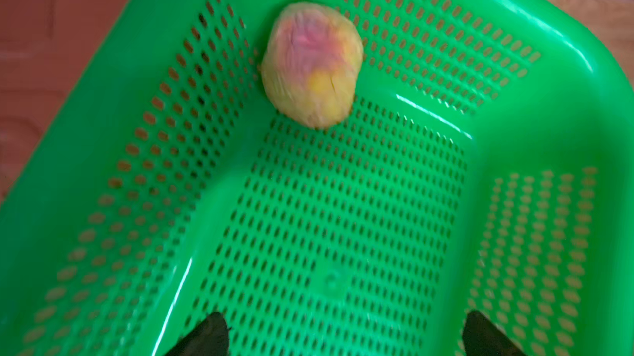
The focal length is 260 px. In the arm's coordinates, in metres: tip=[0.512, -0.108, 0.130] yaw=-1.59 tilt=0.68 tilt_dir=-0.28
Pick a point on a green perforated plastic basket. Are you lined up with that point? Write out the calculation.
Green perforated plastic basket: pixel (596, 122)
Where the gripper would land if it went straight down: (317, 277)
Gap right in the image: about 0.159 m
Gap up in the image: about 0.091 m
Image right, in the arm's axes = (cos(yaw), sin(yaw)) = (cos(-1.59), sin(-1.59)) = (-0.019, -1.000)
Image up, in the arm's axes = (-sin(yaw), cos(yaw)) = (1.000, -0.019)
Move = gap right * image right + gap up * image up = 0.159 * (-0.019, -1.000) + 0.091 * (1.000, -0.019) = (0.088, -0.161) m
Goal = tip + move = (0.512, -0.108) + (0.088, -0.161) = (0.600, -0.269) m
Distance to move = sqrt(0.088^2 + (-0.161)^2) = 0.183 m
Lined up (within 0.02 m)? 0.183 >= 0.02, so no
